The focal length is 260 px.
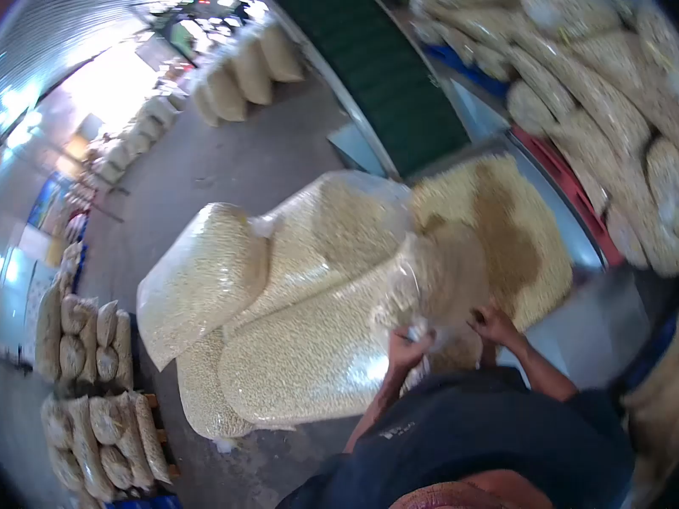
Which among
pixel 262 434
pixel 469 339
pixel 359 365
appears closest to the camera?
pixel 469 339

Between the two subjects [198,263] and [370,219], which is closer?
[198,263]

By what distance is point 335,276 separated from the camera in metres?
0.998

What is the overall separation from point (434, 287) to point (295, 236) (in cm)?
61.0

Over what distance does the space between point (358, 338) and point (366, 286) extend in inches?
7.11

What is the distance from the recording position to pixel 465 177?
1.622 m

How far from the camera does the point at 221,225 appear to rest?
0.912 meters

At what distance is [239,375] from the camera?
0.968 metres

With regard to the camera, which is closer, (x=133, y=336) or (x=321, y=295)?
(x=321, y=295)

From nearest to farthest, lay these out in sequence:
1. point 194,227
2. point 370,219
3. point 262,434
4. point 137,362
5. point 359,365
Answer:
point 359,365
point 194,227
point 370,219
point 262,434
point 137,362

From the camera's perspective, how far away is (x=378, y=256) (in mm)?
1094

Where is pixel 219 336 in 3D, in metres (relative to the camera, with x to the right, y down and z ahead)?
(-0.601, 0.414, 1.166)

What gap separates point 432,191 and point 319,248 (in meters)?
0.910

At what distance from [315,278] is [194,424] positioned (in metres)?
1.092

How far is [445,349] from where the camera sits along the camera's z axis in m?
0.584

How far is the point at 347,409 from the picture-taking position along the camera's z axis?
2.666ft

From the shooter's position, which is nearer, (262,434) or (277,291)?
(277,291)

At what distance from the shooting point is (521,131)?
1.438 m

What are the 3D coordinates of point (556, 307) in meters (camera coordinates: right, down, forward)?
(1.267, 0.318, 1.114)

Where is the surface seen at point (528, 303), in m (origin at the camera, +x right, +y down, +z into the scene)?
(1.023, 0.271, 1.128)

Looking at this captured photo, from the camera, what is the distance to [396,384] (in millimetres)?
446

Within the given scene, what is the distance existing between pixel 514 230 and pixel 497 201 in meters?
0.248

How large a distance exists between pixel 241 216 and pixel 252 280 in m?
0.253
